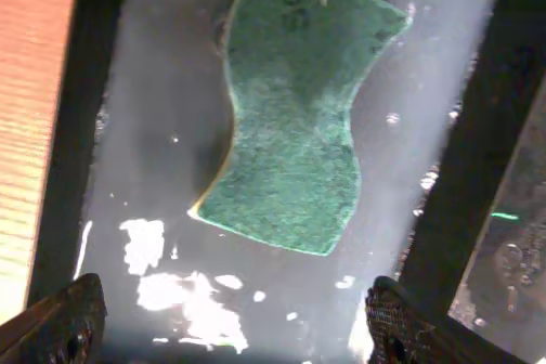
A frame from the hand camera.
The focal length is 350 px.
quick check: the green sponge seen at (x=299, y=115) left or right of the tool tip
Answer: right
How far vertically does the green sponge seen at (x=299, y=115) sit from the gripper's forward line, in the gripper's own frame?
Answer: 26 mm up
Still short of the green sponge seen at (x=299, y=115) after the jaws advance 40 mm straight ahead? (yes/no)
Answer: yes
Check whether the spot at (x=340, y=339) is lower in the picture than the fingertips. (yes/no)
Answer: yes
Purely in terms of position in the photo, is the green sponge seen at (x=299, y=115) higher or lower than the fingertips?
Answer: higher
